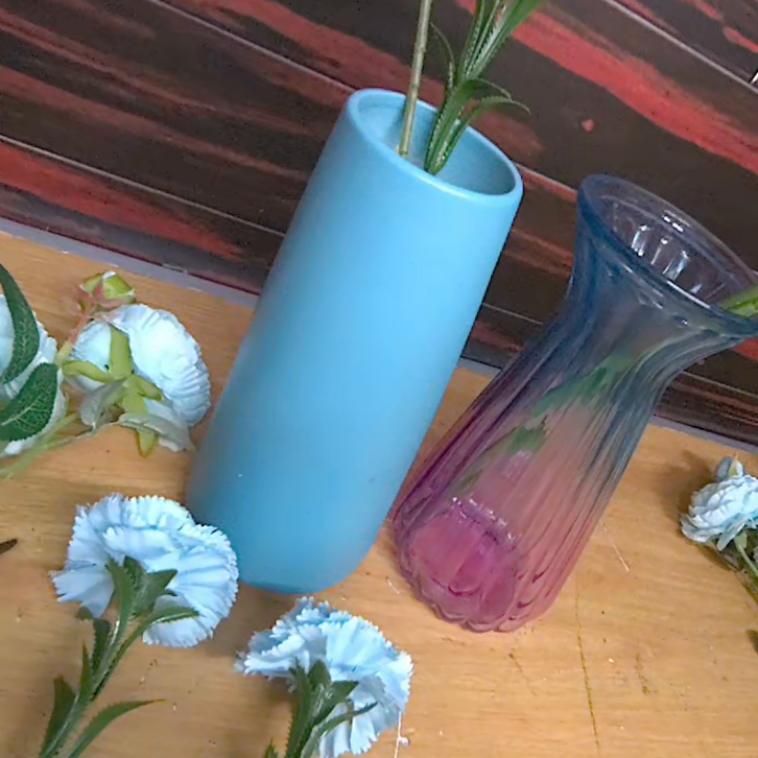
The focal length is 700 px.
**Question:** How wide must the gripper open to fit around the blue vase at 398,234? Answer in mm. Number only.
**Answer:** 81

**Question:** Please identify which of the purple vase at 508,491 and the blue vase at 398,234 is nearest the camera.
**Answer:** blue vase

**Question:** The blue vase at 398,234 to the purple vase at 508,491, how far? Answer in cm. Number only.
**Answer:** 14.1

